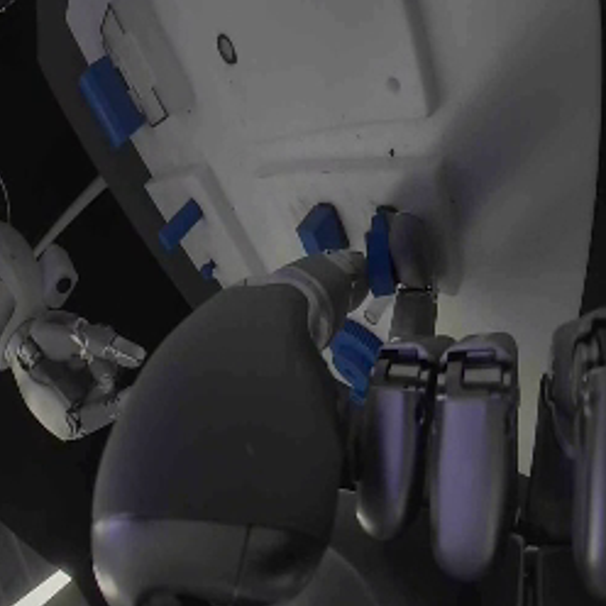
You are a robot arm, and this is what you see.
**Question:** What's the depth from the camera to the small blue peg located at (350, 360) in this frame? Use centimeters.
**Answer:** 24.0 centimeters

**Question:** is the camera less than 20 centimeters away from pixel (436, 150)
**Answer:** Yes

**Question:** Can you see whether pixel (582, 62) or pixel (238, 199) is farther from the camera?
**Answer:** Pixel (238, 199)

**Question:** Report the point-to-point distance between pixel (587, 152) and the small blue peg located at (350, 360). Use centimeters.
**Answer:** 19.0 centimeters

